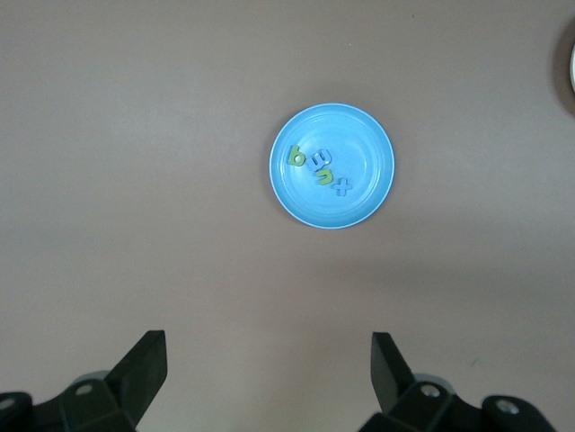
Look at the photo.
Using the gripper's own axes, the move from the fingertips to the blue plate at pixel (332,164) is 8 centimetres to the right, 12 centimetres up and 42 centimetres forward.
